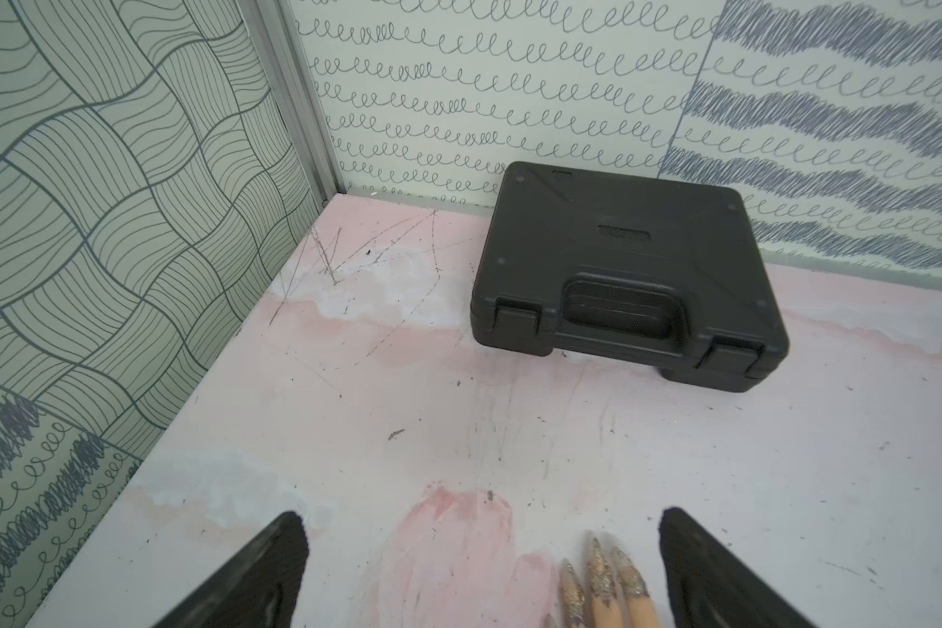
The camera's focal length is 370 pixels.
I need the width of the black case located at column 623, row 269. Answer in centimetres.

About 22.3 centimetres.

